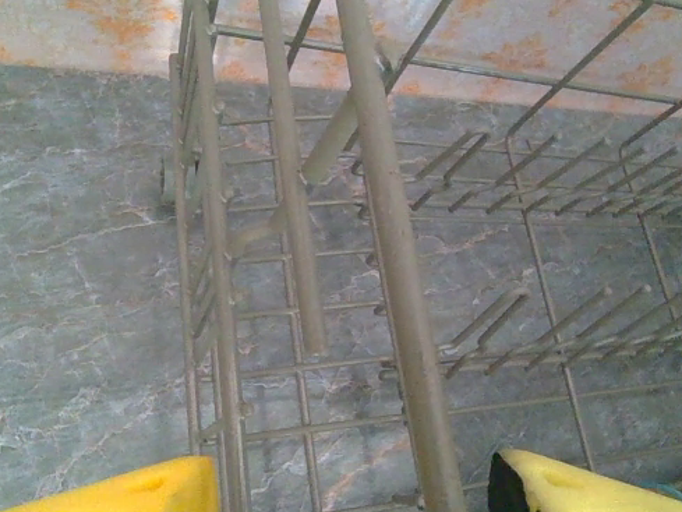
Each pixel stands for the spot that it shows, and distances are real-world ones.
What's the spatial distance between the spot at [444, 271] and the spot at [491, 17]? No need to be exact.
Just about 18 centimeters.
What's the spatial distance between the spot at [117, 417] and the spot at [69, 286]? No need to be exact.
Just about 7 centimeters.
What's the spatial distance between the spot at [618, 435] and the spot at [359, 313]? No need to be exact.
Just about 20 centimeters.
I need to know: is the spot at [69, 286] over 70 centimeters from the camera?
no
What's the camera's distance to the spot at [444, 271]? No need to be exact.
The camera is 37 centimeters from the spot at [444, 271].
